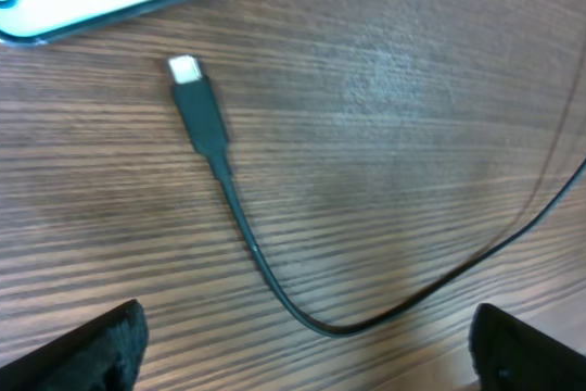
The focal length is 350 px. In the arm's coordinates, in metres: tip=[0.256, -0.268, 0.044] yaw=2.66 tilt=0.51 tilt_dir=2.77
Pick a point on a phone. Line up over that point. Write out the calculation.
Phone: at (21, 22)
Where the gripper would land: (246, 236)
Offset right in the image ≈ -0.052 m
Offset up in the image ≈ 0.073 m
Image right, in the arm's axes = (cos(yaw), sin(yaw)) = (cos(2.66), sin(2.66)) = (-0.886, 0.463)
Image up, in the arm's axes = (-sin(yaw), cos(yaw)) = (-0.463, -0.886)
Move = offset right × image right + offset up × image up = -0.052 × (-0.886, 0.463) + 0.073 × (-0.463, -0.886) = (0.012, -0.089) m
New position = tip + move = (0.256, -0.268) + (0.012, -0.089) = (0.268, -0.357) m
Length of the move = √(0.012² + (-0.089)²) = 0.090 m
Lined up to begin with (within 0.02 m)? 0.090 ≥ 0.02, so no
